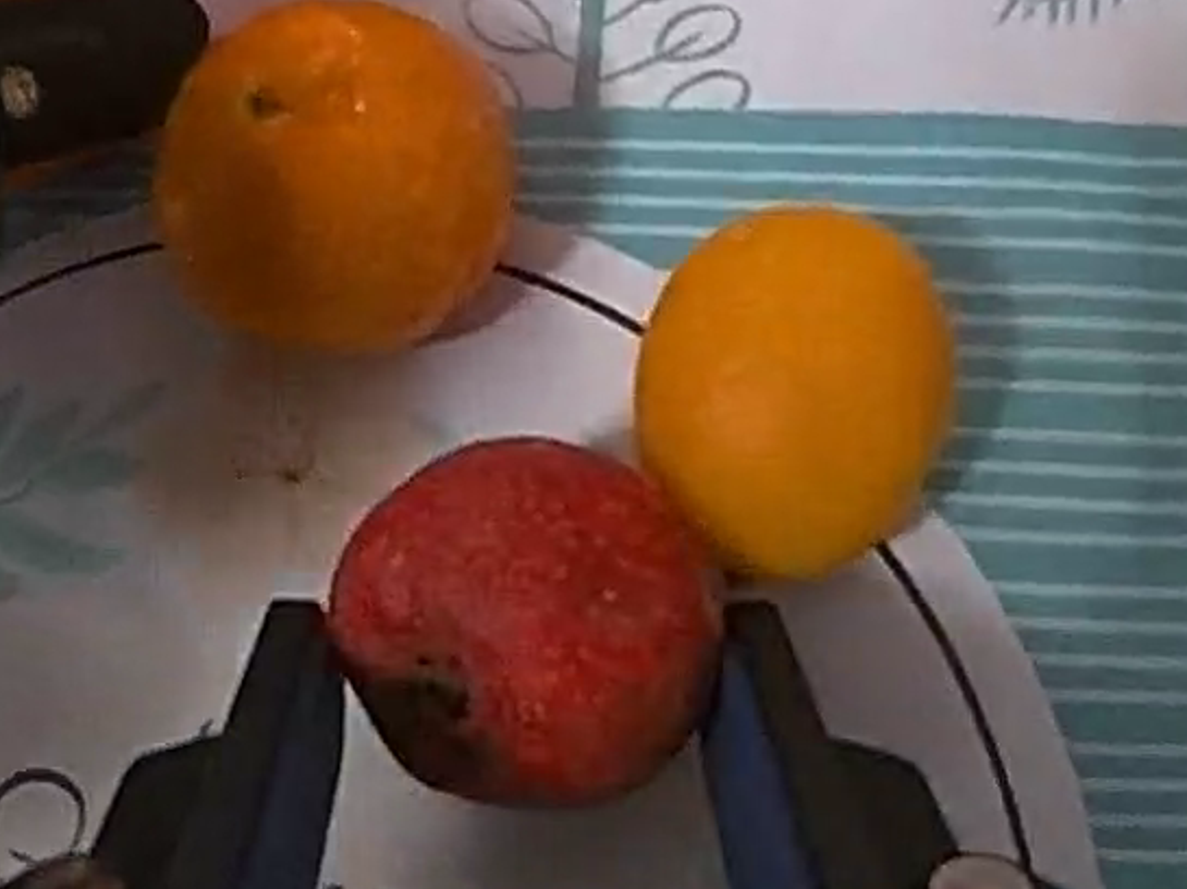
If a scanner read this picture from top to bottom, which of the speckled red fruit at pixel 519,604 or the tangerine at pixel 338,153 would get scanned first? Answer: The tangerine.
To swap the tangerine at pixel 338,153 and the speckled red fruit at pixel 519,604, which way should someone at the camera slide the speckled red fruit at pixel 519,604, left or right? Answer: Left.
If I'm looking into the lens and want the tangerine at pixel 338,153 moved next to the speckled red fruit at pixel 519,604, do I move it to my right or left? Answer: Left.
